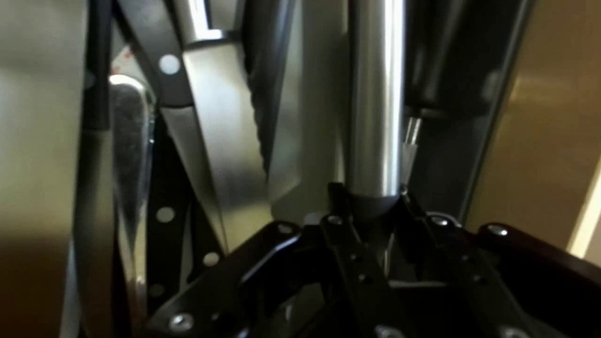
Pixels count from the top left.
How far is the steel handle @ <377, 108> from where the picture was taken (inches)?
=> 5.4 inches
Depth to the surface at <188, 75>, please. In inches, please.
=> 5.7 inches
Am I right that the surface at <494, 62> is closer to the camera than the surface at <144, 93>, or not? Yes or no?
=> no
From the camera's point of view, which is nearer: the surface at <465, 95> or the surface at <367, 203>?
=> the surface at <367, 203>
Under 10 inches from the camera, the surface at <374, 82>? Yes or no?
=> yes
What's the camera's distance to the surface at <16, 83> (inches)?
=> 4.6 inches
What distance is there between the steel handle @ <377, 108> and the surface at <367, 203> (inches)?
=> 1.6 inches
